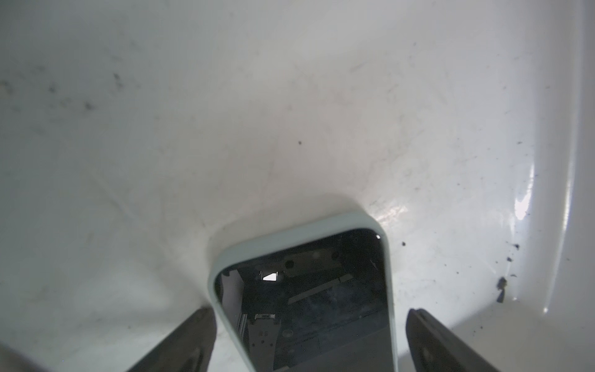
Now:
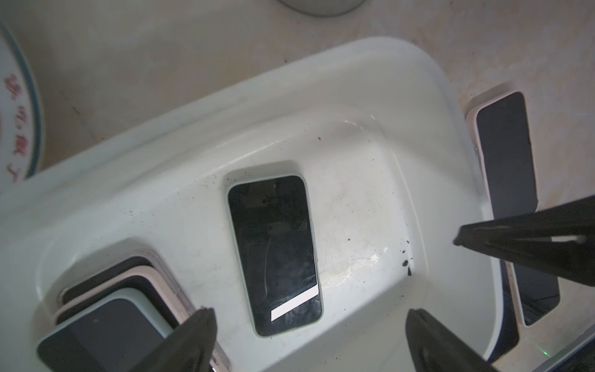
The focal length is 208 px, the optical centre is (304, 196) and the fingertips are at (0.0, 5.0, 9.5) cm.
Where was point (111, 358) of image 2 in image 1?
out of view
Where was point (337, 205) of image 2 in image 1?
[384, 175]
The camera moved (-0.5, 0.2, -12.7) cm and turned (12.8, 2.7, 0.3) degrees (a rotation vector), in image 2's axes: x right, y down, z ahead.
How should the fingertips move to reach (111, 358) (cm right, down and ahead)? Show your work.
Same point in image 1: out of view, so can't triangulate
Estimated depth ≈ 15.7 cm
Right of the camera ≈ -14.7 cm
Down from the camera ≈ 11.5 cm
From the fingertips = (right, down, depth) − fingertips = (-14.7, 11.5, 15.7) − (0.0, 5.0, 9.5) = (-14.7, 6.5, 6.2) cm
Between the fingers? no
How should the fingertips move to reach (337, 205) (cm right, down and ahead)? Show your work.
Same point in image 1: (384, 175)
Lens distortion: small
Corrected for the turn = (384, 175) rotated by (-12.8, -2.7, -0.3) degrees = (373, 221)
Parallax in x = 373 − 337 = 36 px
Pixels from centre = 373 − 304 = 69 px
Depth = (focal length × move right − pixels from centre × move ahead) ÷ parallax = (208 × (-0.5) − 69 × (-12.7)) ÷ 36 = (-104 − (-876.3)) ÷ 36 = 772.3 ÷ 36 = 21.5 cm
Right of the camera = (x − centre x) × depth ÷ focal length = (337 − 304) × 21.5 ÷ 208 = 3.4 cm
Down from the camera = (y − centre y) × depth ÷ focal length = (205 − 196) × 21.5 ÷ 208 = 0.9 cm
From the fingertips = (right, down, depth) − fingertips = (3.4, 0.9, 21.5) − (0.0, 5.0, 9.5) = (3.4, -4.1, 12.0) cm
Between the fingers? no
